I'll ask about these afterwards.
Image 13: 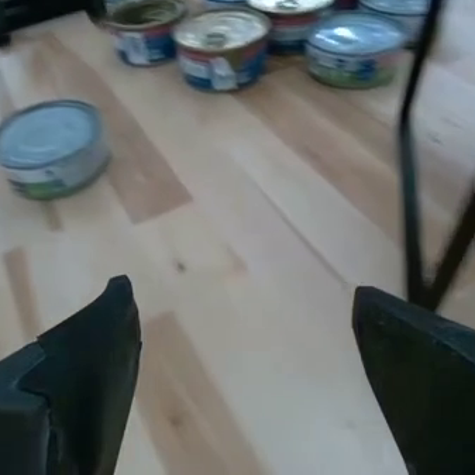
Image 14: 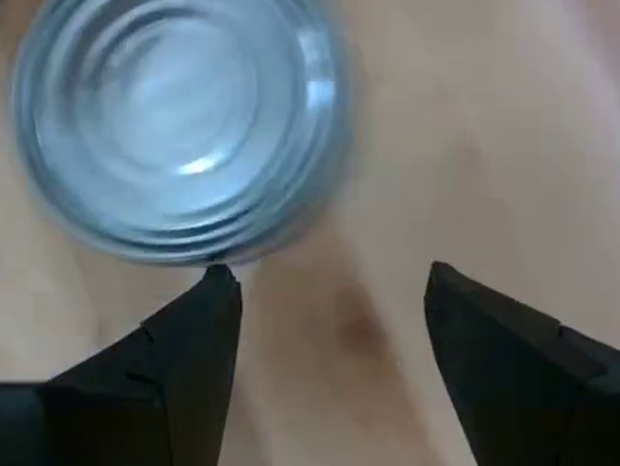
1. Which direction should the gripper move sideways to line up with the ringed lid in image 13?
Left
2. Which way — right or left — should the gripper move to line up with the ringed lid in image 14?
Left
